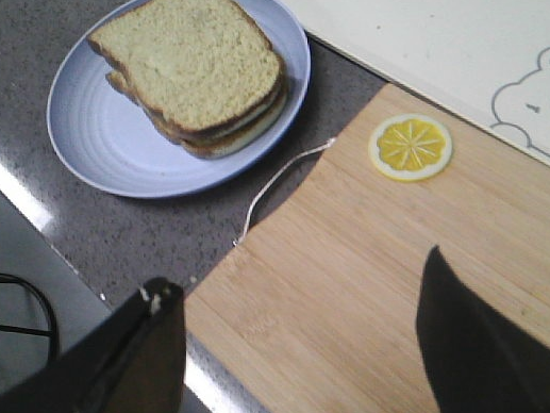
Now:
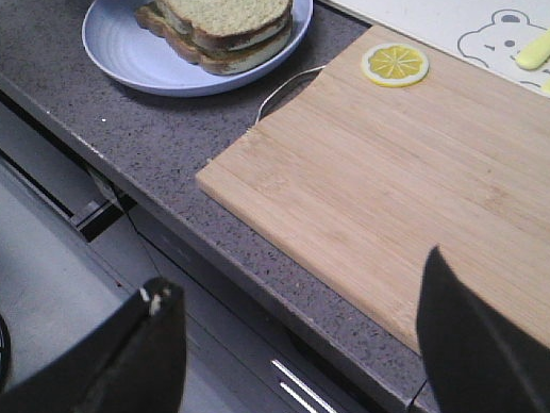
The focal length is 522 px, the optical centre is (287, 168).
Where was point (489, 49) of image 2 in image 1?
[533, 111]
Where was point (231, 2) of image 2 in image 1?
[209, 79]
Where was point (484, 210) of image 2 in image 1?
hidden
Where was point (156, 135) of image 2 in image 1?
[135, 243]
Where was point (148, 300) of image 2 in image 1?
on the gripper
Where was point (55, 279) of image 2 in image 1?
hidden
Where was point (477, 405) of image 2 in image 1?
on the gripper
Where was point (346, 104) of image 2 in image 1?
[349, 207]
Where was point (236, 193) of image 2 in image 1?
[219, 341]
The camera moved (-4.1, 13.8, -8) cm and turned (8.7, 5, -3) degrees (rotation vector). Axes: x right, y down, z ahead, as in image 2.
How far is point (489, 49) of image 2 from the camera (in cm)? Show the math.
In image 1: (533, 111)
Lens distortion: small
Corrected for the turn = (533, 111) rotated by (-8.7, -5, 3) degrees = (479, 202)
Shift in y = 202 - 49 = 153 px
Pixels from centre = 202 - 168 = 34 px
Depth = (focal length × move down - pixels from centre × move ahead) / shift = (522 × 13.8 - 34 × (-8)) / 153 = (7203.6 - (-272)) / 153 = 7475.6 / 153 = 48.9 cm
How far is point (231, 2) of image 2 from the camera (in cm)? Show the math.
In image 1: (209, 79)
Lens distortion: small
Corrected for the turn = (209, 79) rotated by (-8.7, -5, 3) degrees = (166, 153)
Shift in y = 153 - 2 = 151 px
Pixels from centre = 153 - 168 = -15 px
Depth = (focal length × move down - pixels from centre × move ahead) / shift = (522 × 13.8 - (-15) × (-8)) / 151 = (7203.6 - 120) / 151 = 7083.6 / 151 = 46.9 cm
